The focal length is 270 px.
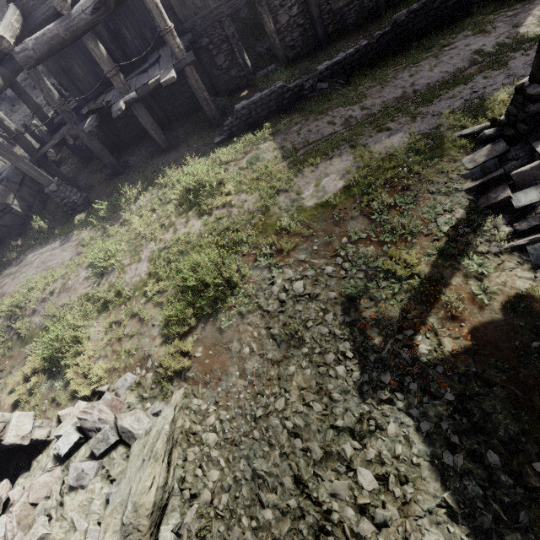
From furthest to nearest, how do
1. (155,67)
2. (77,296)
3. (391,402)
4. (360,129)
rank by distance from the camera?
(155,67), (77,296), (360,129), (391,402)

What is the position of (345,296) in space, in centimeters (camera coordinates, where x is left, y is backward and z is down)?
(-146, -520, 51)

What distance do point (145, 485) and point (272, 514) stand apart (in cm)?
188

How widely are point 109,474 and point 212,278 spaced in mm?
3937

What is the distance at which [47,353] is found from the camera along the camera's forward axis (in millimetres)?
6484

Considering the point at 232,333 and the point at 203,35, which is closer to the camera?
the point at 232,333

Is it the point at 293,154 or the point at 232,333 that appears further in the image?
the point at 293,154

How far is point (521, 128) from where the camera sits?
16.8 ft

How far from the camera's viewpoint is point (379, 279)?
514 cm

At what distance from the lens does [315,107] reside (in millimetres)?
8742

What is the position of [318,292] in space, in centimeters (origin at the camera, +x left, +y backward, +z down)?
(-97, -542, 45)

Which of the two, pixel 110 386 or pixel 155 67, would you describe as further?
pixel 155 67

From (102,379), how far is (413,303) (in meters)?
6.63

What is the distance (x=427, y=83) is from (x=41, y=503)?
496 inches

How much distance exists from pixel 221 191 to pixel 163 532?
7482 millimetres

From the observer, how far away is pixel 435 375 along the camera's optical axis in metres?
4.07

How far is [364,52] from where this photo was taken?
8.88 meters

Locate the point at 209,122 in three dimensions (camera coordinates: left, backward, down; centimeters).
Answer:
(250, -1119, -610)

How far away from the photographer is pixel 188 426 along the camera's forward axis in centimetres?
493

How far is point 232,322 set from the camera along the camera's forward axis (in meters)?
5.75

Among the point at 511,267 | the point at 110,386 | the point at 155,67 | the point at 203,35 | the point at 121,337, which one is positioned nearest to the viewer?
the point at 511,267

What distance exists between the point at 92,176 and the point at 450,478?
15443mm

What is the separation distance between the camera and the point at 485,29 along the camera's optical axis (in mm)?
7617
